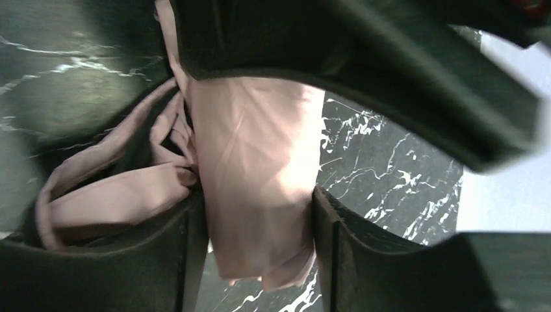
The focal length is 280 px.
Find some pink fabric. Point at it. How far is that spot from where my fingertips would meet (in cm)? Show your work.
Where the fingertips would meet: at (261, 192), depth ≈ 14.9 cm
Pink fabric: at (249, 147), depth ≈ 11.6 cm
Ahead = object depth - fingertip depth = 11.6 - 14.9 = -3.3 cm
Right of the fingertips ≈ -0.3 cm
Down from the fingertips ≈ -2.2 cm
Total distance = sqrt(ahead^2 + right^2 + down^2) = sqrt((-3.3)^2 + (-0.3)^2 + (-2.2)^2) = 4.0 cm
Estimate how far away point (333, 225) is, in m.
0.095
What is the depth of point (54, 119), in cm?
10.9
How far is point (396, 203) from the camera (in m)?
0.321
